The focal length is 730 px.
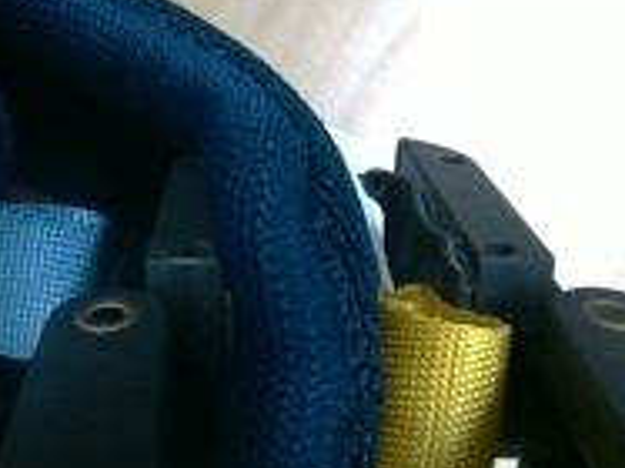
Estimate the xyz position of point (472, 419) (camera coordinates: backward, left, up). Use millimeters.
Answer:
(-82, -18, -20)

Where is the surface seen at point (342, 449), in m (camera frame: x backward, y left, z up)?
(-0.074, -0.003, -0.022)

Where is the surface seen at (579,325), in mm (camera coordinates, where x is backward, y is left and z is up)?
(-76, -27, -9)

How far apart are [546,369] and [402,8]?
14.8 cm

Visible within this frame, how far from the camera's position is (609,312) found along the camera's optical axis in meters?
0.080

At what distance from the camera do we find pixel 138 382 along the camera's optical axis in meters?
0.066

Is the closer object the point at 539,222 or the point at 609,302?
the point at 609,302

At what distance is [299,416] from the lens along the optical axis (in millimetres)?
74

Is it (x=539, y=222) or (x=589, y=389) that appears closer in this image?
(x=589, y=389)

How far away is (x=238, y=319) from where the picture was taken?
0.079 m

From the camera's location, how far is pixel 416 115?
0.206 m

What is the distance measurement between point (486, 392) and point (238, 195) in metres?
0.036

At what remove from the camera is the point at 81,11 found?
0.312 ft

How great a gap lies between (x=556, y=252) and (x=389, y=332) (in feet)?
0.466

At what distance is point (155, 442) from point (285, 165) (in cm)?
3.9

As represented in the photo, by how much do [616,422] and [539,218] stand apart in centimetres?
15.4

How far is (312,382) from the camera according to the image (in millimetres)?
74

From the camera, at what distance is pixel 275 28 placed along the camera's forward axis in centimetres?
20.0

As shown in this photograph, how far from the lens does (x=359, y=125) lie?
0.665 ft

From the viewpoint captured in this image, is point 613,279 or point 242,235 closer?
point 242,235
